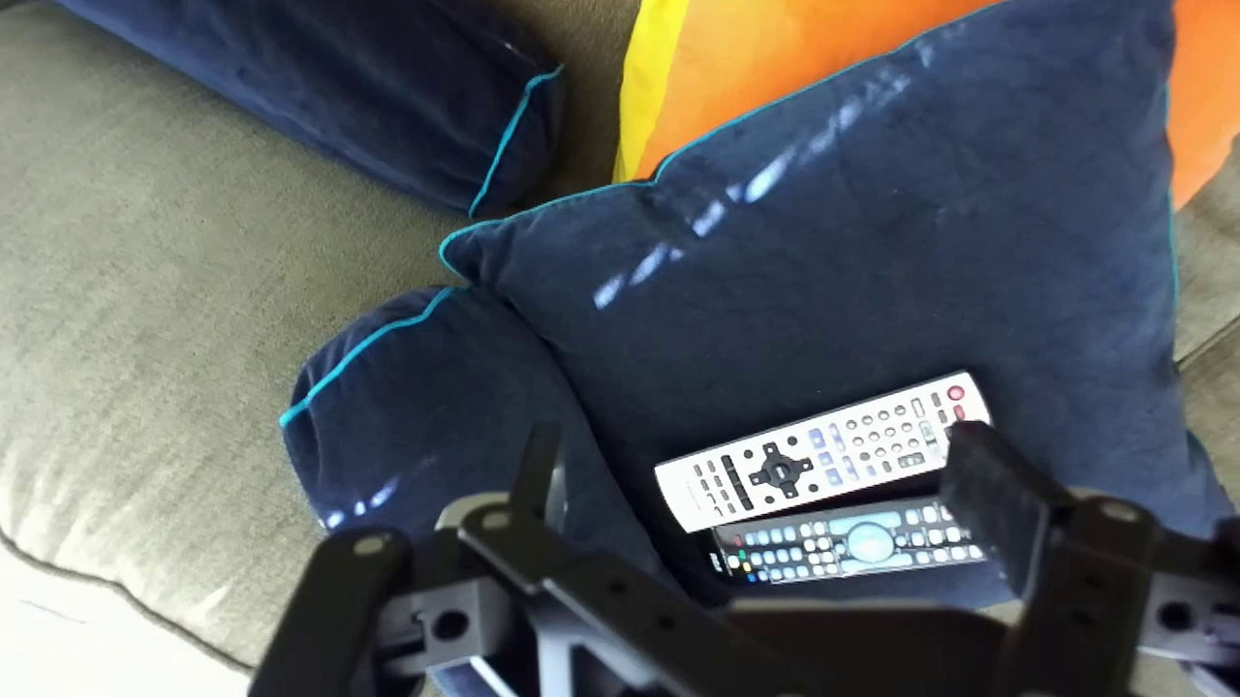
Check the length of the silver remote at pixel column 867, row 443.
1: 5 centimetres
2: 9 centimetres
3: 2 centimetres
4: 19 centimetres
4
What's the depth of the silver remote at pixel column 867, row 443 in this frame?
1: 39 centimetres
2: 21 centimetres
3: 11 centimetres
1
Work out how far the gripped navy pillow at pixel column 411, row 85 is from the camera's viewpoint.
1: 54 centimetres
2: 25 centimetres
1
